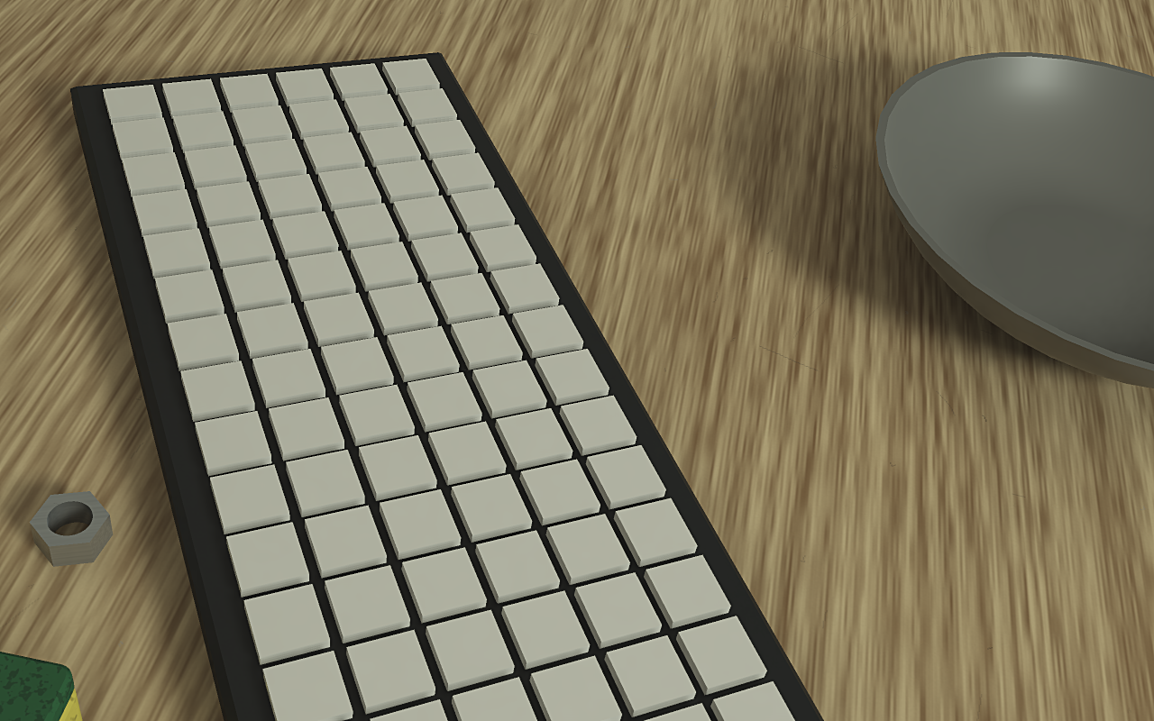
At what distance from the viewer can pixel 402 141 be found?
437mm

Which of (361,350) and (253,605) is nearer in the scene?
(253,605)

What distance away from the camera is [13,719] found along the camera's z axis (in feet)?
0.86

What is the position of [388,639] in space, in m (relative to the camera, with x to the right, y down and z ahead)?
(-0.043, 0.064, 0.303)

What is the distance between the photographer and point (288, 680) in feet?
0.96

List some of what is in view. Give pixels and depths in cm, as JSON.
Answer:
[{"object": "nut", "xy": [64, 515], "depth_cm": 33.0}]

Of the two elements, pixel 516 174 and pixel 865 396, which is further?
pixel 516 174

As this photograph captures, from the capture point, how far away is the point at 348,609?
1.007 ft

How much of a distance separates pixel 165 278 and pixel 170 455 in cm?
6.4

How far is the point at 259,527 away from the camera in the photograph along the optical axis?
0.32 m

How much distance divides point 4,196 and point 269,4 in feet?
0.48

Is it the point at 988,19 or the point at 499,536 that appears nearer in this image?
the point at 499,536

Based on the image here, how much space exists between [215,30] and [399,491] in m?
0.24

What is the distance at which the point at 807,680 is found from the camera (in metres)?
0.33

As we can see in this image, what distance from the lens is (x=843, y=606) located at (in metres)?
0.35

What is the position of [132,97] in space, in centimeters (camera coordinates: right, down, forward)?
(-14.6, -8.6, 43.3)

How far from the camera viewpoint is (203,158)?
1.365 ft

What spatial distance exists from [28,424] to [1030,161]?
362 millimetres
